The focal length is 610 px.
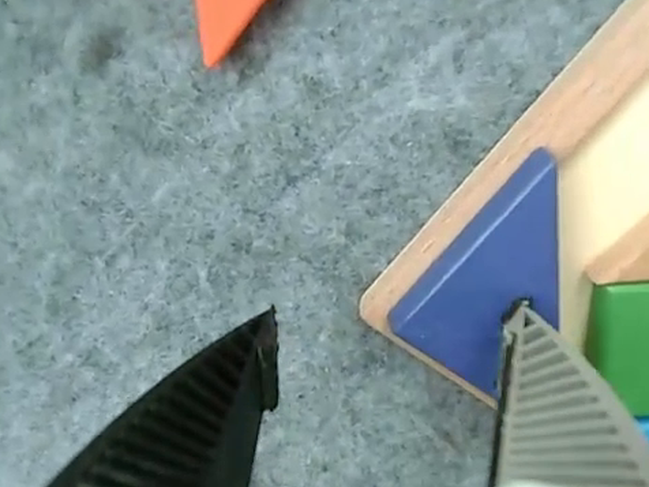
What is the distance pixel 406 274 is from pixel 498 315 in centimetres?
2.1

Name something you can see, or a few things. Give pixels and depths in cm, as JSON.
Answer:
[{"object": "dark blue triangle", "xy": [491, 274], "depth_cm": 12.7}]

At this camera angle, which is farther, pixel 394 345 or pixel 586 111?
pixel 394 345

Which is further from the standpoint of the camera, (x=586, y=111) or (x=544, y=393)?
(x=586, y=111)

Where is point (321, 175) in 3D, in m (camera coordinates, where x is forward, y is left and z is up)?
(0.133, 0.001, 0.015)

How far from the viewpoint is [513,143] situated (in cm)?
12.3

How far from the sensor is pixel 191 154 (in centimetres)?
13.2

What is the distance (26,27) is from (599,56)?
11.0cm

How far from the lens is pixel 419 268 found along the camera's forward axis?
13.3cm

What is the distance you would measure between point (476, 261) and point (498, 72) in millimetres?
38

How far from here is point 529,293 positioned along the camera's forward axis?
5.04 inches

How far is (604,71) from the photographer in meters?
0.12

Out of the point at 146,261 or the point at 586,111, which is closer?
the point at 586,111

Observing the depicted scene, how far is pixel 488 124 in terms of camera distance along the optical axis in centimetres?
12.9

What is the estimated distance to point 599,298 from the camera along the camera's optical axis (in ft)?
0.45

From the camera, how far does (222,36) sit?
0.11m

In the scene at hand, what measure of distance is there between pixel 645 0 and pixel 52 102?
0.12 metres

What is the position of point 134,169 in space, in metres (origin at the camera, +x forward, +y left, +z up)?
(0.133, 0.041, 0.016)
